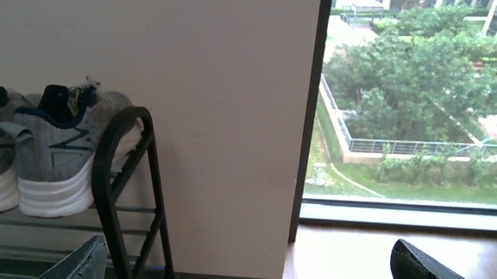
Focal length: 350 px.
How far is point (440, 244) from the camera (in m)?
1.050
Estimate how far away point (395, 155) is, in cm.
100.0
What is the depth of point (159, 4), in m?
0.464
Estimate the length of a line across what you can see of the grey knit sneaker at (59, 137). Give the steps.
Actual size ≈ 16.1 cm
Edges: (29, 215), (80, 87)
Size in pixels = sqrt((80 - 29)^2 + (215 - 87)^2) = 138 px
